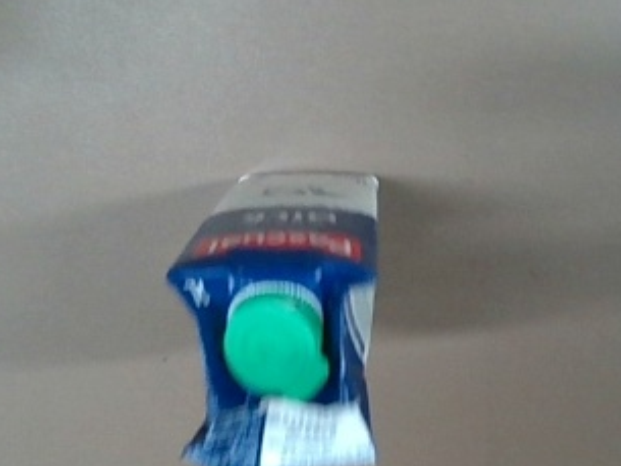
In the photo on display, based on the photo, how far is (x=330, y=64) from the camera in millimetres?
419

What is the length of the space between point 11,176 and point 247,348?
9.86 inches

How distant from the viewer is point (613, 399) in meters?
0.449

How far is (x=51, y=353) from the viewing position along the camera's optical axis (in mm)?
462

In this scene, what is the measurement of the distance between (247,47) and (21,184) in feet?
0.467

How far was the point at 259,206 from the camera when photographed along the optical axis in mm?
331

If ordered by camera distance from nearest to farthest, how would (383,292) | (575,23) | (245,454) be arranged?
(245,454) < (575,23) < (383,292)

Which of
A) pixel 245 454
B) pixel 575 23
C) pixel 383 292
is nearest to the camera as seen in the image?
pixel 245 454

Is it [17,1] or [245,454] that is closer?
[245,454]

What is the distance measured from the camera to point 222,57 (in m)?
0.421

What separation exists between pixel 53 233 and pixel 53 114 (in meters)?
0.063

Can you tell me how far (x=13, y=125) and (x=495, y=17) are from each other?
25.6cm

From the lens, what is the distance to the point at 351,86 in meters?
0.420

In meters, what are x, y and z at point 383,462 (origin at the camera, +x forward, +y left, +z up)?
(0.465, -0.044, -0.140)

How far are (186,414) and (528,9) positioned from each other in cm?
29.3

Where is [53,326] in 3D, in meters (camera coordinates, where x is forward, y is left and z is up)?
(0.458, 0.146, -0.054)

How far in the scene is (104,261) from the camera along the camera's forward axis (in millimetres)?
448

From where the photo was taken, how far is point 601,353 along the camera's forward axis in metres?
0.443

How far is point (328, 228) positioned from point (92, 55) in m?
0.199

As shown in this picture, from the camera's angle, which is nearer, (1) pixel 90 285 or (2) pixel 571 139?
(2) pixel 571 139

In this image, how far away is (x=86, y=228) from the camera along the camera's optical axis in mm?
444

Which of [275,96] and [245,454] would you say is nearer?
[245,454]

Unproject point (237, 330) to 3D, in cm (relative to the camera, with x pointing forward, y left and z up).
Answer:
(24.3, 2.2, -3.0)
